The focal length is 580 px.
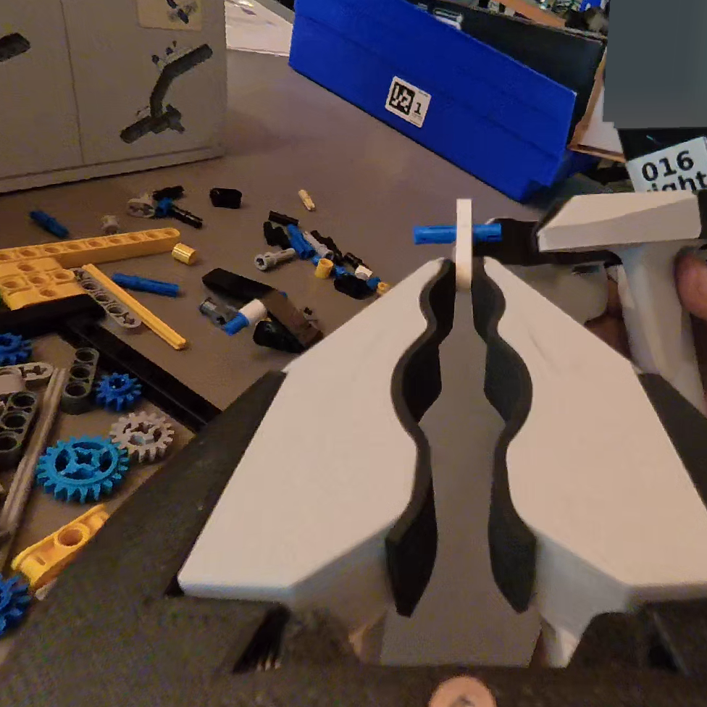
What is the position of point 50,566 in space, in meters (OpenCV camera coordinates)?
(-0.069, 0.050, 0.163)

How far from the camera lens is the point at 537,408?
0.085 meters

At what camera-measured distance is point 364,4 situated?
48.7 cm

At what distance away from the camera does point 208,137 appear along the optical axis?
36.0 cm

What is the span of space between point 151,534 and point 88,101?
275 mm

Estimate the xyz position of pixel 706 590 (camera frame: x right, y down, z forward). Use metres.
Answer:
(0.039, 0.026, 0.059)

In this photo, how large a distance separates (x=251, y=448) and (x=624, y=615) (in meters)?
0.052

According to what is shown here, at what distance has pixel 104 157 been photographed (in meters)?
0.312

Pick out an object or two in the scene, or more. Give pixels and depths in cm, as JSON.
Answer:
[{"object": "blue pin", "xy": [439, 233], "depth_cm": 15.9}, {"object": "open instruction booklet", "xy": [3, 43], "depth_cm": 25.9}, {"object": "yellow beam", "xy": [25, 254], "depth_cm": 24.9}, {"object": "blue bin", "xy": [432, 88], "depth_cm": 48.5}]

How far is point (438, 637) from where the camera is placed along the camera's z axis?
0.582 ft

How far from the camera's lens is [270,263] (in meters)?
0.295

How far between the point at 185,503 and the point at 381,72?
50.7 centimetres

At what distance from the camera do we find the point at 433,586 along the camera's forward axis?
0.619 feet

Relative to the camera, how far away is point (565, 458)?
7.6cm

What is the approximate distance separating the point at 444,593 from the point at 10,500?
0.402 ft
